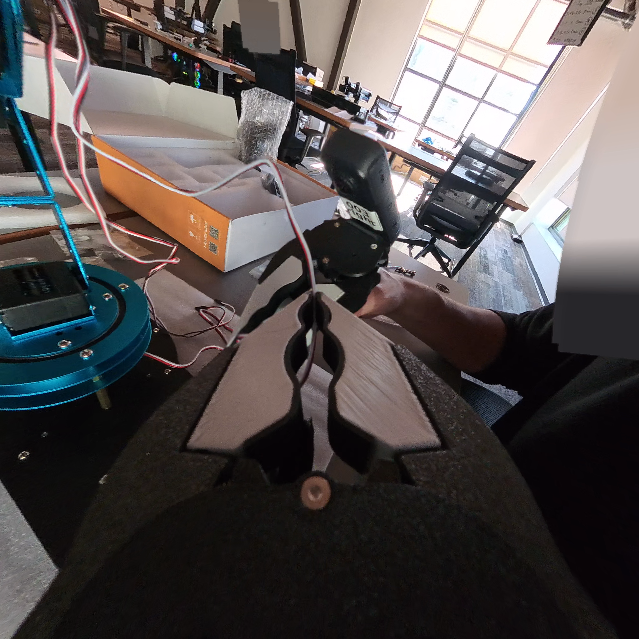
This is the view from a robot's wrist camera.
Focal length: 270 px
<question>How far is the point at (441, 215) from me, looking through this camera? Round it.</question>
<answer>Roughly 82 inches.</answer>
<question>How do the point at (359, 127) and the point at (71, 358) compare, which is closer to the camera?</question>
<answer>The point at (71, 358) is closest.</answer>
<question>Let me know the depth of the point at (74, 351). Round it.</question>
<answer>That's 7 inches.</answer>
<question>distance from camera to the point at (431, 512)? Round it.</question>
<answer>Close to 2 inches.</answer>
